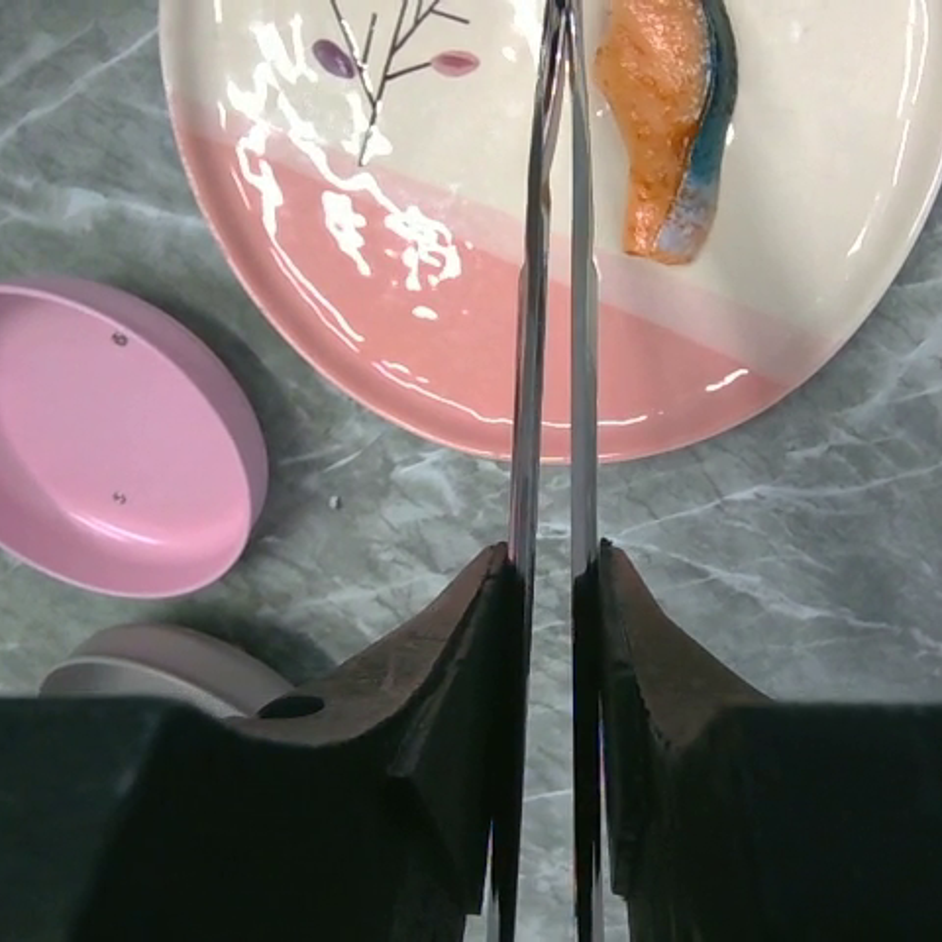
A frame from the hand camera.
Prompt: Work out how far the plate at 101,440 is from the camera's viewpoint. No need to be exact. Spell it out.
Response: Two hundred sixty millimetres.

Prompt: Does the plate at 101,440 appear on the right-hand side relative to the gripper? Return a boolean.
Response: False

